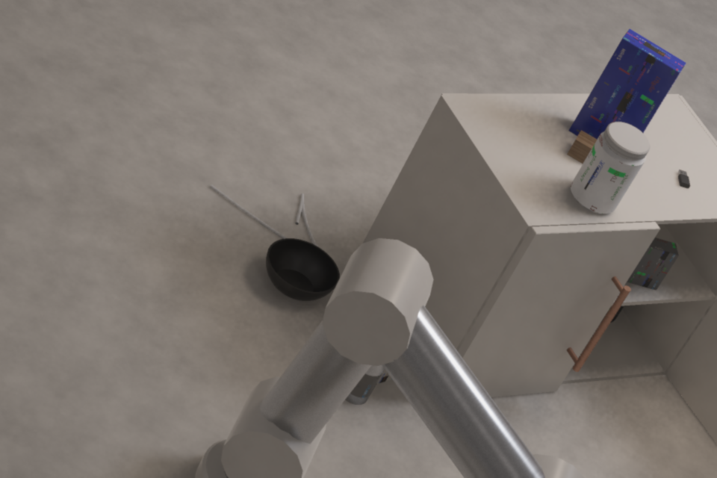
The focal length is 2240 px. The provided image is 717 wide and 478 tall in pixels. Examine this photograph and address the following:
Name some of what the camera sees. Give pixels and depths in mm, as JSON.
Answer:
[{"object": "box", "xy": [629, 87], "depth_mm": 3117}, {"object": "bowl", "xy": [301, 269], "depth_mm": 3266}]

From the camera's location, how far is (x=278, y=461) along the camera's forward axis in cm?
277.3

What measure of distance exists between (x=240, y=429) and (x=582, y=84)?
4.618 ft

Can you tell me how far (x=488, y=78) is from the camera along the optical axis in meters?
3.858

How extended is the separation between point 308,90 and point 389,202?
44.2 cm

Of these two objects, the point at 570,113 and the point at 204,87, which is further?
the point at 204,87

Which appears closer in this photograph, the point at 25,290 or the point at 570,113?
the point at 25,290

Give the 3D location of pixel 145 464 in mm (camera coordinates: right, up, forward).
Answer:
(-273, -288, 2866)

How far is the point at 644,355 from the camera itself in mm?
3436

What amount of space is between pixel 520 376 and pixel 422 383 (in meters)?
0.606

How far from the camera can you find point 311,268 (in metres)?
3.266

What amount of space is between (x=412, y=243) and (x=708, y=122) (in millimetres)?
1030

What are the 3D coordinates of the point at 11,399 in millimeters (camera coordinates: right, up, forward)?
(-443, -205, 2858)

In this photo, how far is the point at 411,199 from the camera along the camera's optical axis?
319.7 cm

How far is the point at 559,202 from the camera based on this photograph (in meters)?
3.047

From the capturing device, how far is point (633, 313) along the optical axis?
3480 mm

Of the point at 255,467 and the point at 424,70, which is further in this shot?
the point at 424,70

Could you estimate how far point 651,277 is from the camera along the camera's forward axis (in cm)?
326.1
